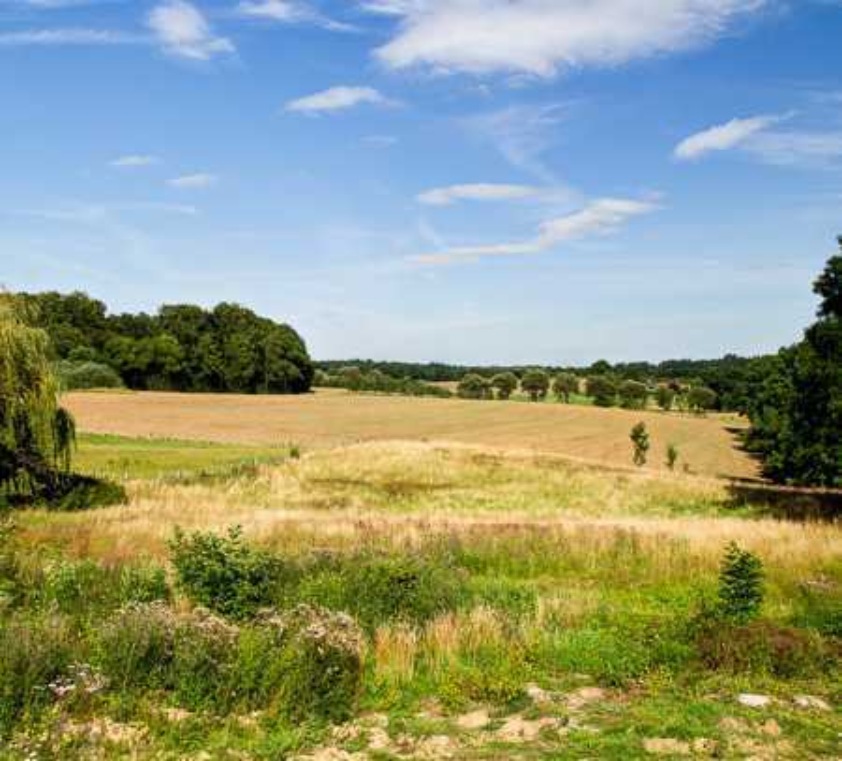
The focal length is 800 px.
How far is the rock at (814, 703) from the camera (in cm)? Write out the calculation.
Endpoints: (792, 701), (830, 706)
Real span ≈ 38.3 cm
Span in the image = √((830 - 792)² + (706 - 701)²) = 38 px
Distance from the camera = focal length × real span / span in the image = 800 × 38.3 / 38 = 806.3 cm
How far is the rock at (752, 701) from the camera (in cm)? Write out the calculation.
Endpoints: (737, 699), (771, 702)
Real span ≈ 35.0 cm
Span in the image = √((771 - 737)² + (702 - 699)²) = 34 px
Distance from the camera = focal length × real span / span in the image = 800 × 35.0 / 34 = 823.5 cm
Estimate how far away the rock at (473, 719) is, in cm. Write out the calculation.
Endpoints: (456, 724), (490, 716)
Real span ≈ 32.5 cm
Span in the image = √((490 - 456)² + (724 - 716)²) = 35 px
Distance from the camera = focal length × real span / span in the image = 800 × 32.5 / 35 = 742.9 cm
